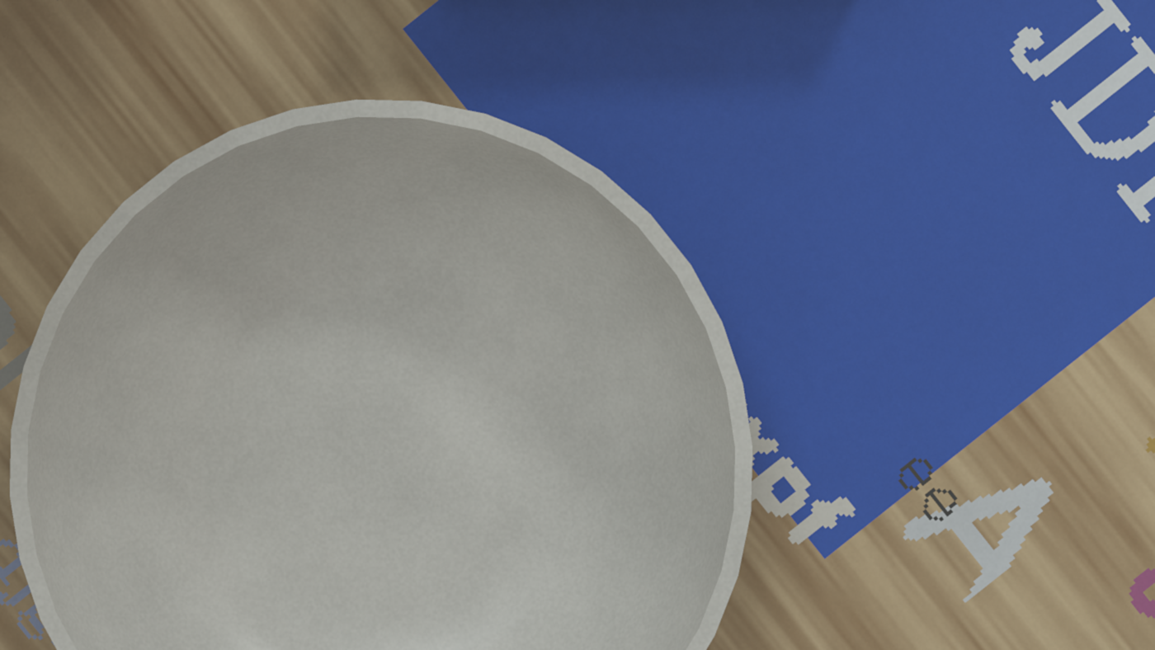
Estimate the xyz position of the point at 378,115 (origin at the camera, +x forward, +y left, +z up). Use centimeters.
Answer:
(82.2, 3.4, 3.6)

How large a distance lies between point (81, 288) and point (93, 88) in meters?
0.049

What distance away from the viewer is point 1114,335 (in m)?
0.858

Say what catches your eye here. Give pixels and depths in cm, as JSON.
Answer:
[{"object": "bowl", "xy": [380, 404], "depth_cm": 85.5}]

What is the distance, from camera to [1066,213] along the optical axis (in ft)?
2.813

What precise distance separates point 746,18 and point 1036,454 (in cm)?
9.5

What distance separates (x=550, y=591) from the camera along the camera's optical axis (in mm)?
854

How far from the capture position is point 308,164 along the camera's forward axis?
838 millimetres

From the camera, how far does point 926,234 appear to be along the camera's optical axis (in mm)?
858

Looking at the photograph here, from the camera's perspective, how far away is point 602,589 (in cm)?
84.9

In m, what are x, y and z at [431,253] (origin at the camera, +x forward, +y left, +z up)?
(0.852, 0.026, 0.013)

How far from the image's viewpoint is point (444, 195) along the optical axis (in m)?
0.844

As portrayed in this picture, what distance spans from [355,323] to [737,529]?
0.270 feet

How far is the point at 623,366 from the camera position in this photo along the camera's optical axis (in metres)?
0.848

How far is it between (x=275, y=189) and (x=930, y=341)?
121 millimetres
